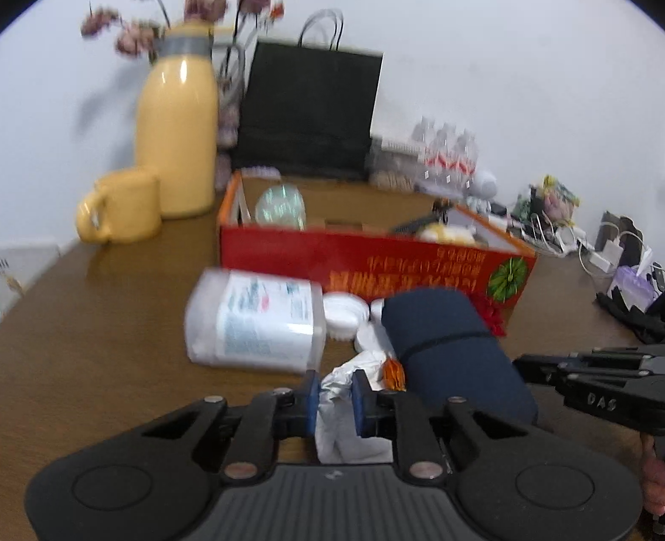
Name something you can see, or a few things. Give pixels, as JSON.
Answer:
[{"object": "clear plastic jar", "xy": [254, 320]}, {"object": "crumpled white cloth", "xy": [348, 418]}]

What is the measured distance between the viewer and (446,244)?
26.1cm

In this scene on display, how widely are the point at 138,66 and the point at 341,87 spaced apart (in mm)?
477

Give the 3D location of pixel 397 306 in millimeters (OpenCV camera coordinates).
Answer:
(46, 25, 218)

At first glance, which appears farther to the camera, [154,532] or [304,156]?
[304,156]

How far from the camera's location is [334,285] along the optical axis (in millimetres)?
257

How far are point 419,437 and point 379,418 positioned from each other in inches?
0.94

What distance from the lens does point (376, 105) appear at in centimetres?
66.0

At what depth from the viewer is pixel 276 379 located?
18.5 cm

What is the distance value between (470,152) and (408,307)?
2.184 feet

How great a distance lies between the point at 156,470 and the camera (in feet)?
0.160

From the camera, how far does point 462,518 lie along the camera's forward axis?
3.9 cm

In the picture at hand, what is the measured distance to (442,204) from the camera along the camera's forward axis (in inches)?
14.26

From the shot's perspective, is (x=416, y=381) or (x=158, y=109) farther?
(x=158, y=109)

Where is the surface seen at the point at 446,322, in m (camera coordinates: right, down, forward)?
(0.073, 0.032, 0.191)

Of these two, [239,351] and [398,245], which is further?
[398,245]

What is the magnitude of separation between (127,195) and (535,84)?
3.322ft

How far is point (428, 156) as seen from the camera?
27.01 inches
